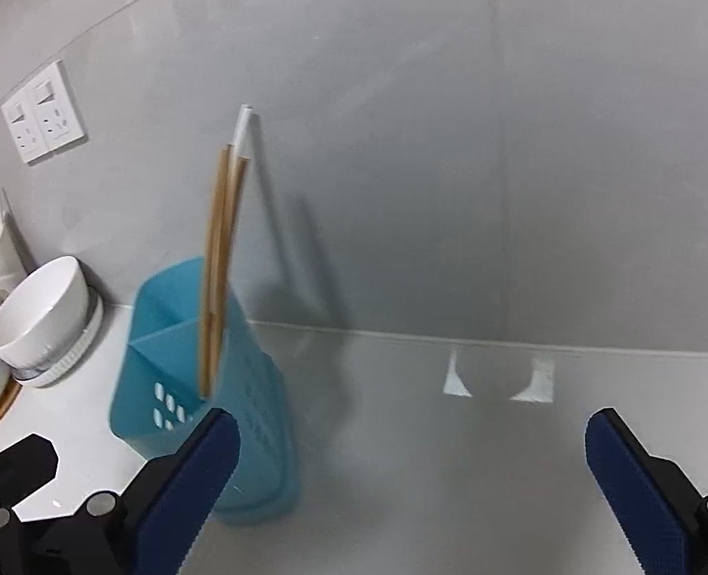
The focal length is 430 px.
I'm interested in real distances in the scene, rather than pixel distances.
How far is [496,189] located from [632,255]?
0.364 feet

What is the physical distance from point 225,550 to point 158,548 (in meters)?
0.26

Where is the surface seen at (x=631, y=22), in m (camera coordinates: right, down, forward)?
(0.143, -0.147, 0.164)

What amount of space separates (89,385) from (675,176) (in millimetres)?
608

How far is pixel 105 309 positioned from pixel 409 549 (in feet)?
1.73

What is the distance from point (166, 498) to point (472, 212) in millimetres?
260

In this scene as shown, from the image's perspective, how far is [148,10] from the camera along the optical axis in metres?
0.25

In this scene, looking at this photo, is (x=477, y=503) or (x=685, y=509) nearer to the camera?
(x=685, y=509)

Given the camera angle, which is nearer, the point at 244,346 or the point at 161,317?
the point at 244,346

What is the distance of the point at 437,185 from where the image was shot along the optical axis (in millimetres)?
281

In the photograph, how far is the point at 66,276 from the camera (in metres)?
0.52

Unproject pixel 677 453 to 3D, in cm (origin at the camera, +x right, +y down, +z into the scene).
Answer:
(23.4, 12.5, 23.4)

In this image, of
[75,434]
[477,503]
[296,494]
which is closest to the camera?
[477,503]

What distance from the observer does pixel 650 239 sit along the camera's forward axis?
0.800 ft

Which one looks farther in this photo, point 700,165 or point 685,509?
point 700,165

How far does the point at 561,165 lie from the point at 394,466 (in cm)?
24.1

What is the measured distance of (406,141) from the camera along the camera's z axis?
0.27 meters

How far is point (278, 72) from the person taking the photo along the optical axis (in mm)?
262

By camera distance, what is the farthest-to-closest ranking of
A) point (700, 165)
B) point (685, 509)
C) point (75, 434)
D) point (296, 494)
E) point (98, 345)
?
point (98, 345), point (75, 434), point (296, 494), point (700, 165), point (685, 509)

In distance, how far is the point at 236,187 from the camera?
264 millimetres

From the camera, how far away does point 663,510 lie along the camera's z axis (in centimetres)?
5.8

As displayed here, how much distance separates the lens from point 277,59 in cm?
25.5

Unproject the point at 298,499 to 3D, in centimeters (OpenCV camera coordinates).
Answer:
(-4.6, 15.8, 29.4)
